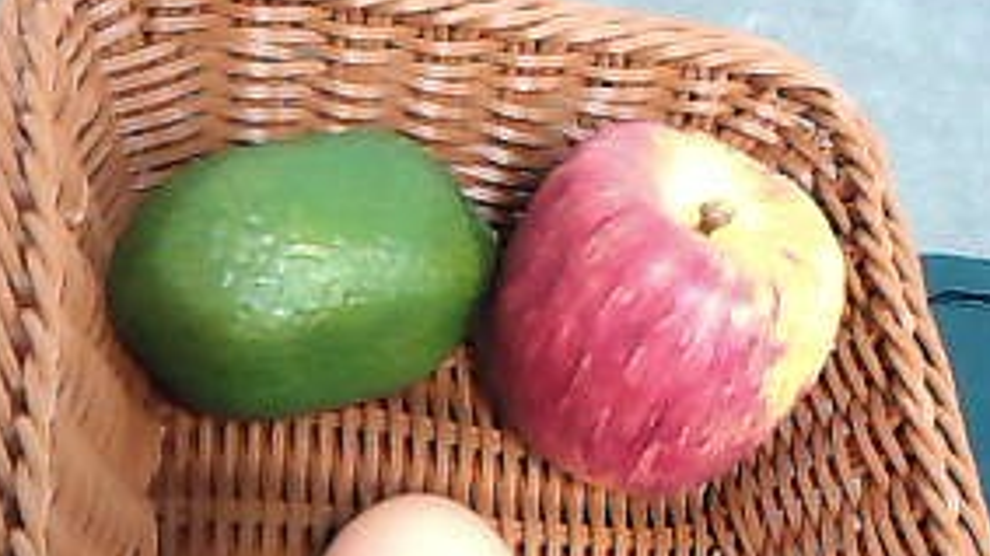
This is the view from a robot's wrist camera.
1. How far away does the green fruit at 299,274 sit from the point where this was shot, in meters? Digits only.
0.302
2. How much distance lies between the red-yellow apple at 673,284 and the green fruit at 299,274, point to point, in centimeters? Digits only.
7.2
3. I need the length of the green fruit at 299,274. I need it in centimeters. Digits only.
7.8
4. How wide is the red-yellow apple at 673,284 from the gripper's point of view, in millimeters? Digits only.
67
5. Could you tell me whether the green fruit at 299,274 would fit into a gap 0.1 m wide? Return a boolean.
True
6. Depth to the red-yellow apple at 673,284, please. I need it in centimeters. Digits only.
30.8
